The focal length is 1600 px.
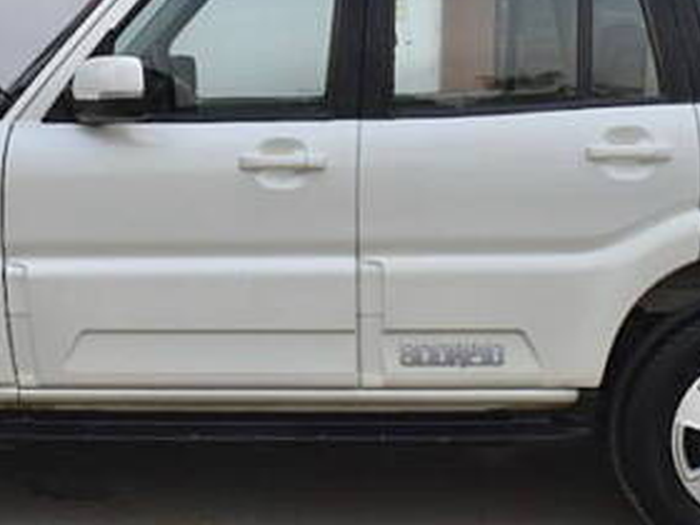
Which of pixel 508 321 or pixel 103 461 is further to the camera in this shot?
pixel 103 461

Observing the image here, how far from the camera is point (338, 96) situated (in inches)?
185

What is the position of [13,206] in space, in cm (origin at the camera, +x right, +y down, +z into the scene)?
(-98, -16, 463)

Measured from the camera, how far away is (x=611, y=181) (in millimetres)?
4617

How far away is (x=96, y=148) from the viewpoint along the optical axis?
4.63m

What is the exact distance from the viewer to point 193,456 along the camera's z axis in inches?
234

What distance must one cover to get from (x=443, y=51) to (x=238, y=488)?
1.77 meters

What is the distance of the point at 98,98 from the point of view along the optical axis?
4.52 metres

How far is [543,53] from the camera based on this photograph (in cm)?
474

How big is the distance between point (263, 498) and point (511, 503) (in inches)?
33.0

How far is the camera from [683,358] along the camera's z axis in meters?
4.69

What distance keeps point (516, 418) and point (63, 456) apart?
1.90m

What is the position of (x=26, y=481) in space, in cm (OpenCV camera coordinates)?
(-114, 77, 562)

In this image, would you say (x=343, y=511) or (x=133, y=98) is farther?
(x=343, y=511)

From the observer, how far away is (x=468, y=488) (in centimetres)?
562

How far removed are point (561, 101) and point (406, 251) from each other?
0.64 meters

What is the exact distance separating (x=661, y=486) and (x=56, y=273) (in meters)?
1.88

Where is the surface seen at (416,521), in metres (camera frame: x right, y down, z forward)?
(0.22, 0.84, 5.25)

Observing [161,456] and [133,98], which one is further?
[161,456]

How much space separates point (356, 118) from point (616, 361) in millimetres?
1065

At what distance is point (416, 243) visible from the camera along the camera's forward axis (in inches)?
183
